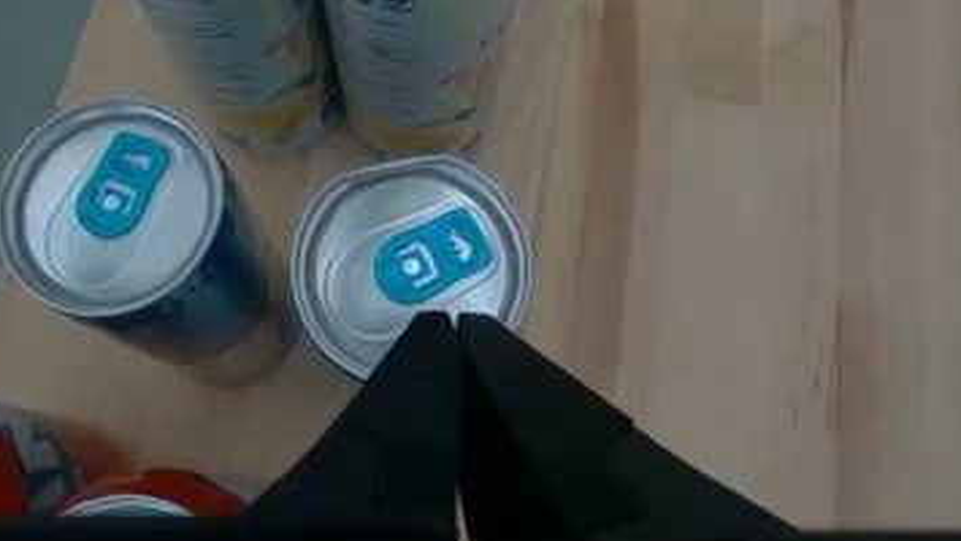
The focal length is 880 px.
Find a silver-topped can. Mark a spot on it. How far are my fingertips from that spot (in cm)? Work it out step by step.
Where the fingertips would meet: at (476, 365), depth ≈ 11.0 cm
Silver-topped can: at (133, 244), depth ≈ 19.5 cm
Ahead = object depth - fingertip depth = 19.5 - 11.0 = 8.5 cm
Right of the fingertips ≈ -6.8 cm
Down from the fingertips ≈ -1.2 cm
Total distance = √(ahead² + right² + down²) = √(8.5² + (-6.8)² + (-1.2)²) = 11.0 cm
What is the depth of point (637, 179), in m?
0.489
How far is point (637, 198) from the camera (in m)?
0.486
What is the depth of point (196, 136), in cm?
20.2
